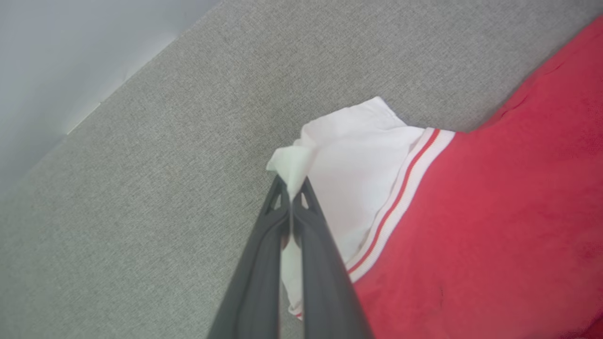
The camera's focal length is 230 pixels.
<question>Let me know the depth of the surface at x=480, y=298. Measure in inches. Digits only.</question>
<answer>6.3</answer>
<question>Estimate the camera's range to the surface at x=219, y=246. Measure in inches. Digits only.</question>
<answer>6.7</answer>
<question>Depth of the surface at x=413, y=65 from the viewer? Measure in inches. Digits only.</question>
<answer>6.8</answer>
